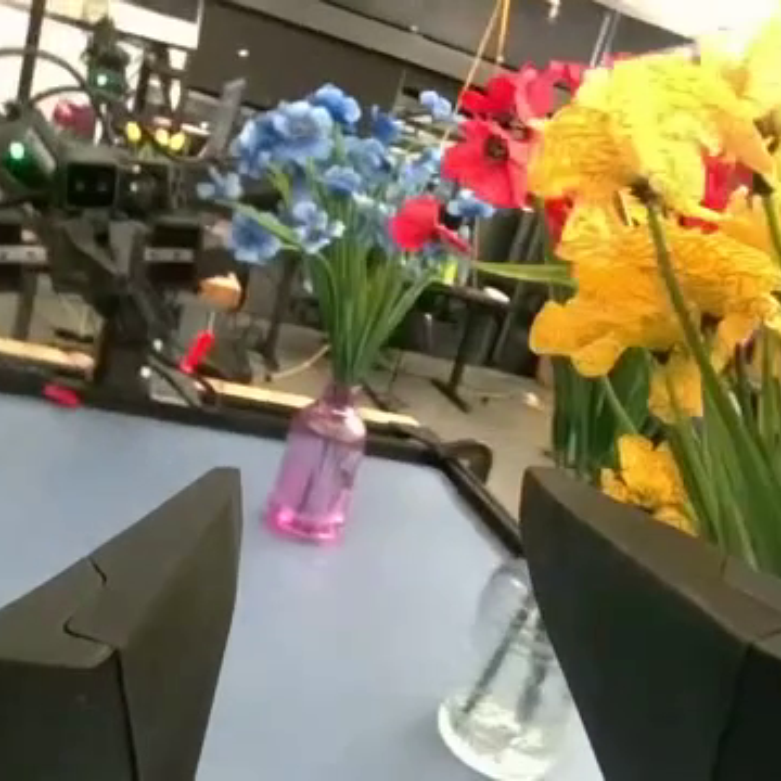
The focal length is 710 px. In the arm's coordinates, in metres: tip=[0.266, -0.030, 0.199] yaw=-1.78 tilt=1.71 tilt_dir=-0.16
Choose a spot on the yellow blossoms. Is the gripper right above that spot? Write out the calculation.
Yellow blossoms: at (771, 196)
Going straight down, the gripper lands: below the image
Gap right in the image ≈ 0.054 m
Gap up in the image ≈ 0.033 m
Image right, in the arm's axes = (cos(yaw), sin(yaw)) = (cos(-1.78), sin(-1.78)) = (-0.208, -0.978)
Image up, in the arm's axes = (-sin(yaw), cos(yaw)) = (0.978, -0.208)
Move = gap right × image right + gap up × image up = 0.054 × (-0.208, -0.978) + 0.033 × (0.978, -0.208) = (0.021, -0.060) m
New position = tip + move = (0.266, -0.030) + (0.021, -0.060) = (0.287, -0.090) m
Distance to move = √(0.021² + (-0.060)²) = 0.064 m
Lined up (within 0.02 m)? 0.064 ≥ 0.02, so no
